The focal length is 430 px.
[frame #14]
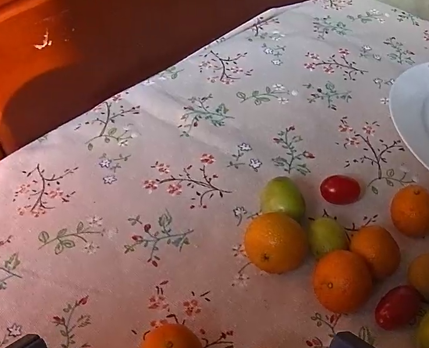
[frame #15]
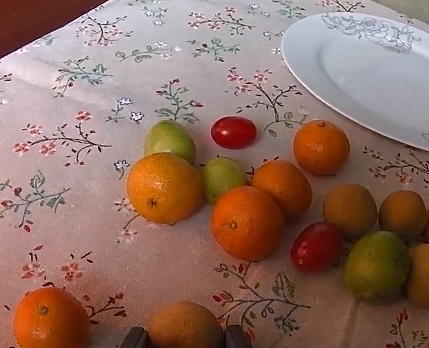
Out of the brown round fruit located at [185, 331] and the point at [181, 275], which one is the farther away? The point at [181, 275]
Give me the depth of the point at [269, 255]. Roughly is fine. 201 millimetres
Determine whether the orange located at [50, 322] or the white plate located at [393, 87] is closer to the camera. The orange
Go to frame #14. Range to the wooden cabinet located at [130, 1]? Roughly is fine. 356 millimetres
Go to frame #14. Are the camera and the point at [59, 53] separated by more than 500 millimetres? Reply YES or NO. NO
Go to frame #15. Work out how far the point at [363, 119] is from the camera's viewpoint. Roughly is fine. 269 millimetres
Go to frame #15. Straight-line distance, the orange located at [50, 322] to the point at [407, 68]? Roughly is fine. 340 millimetres
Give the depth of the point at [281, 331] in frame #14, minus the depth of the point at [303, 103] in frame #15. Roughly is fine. -83 millimetres
